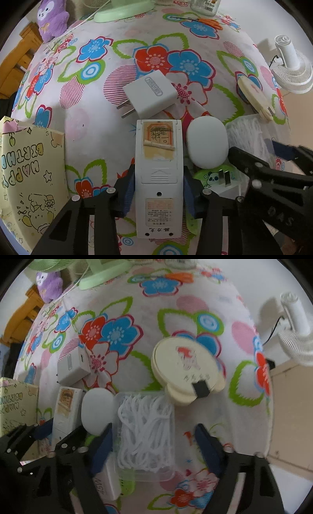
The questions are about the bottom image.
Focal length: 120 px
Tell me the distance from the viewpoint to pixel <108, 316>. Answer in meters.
0.162m
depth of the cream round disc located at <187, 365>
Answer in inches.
4.5in
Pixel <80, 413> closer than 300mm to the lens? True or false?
true
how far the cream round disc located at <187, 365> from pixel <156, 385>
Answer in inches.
1.7in
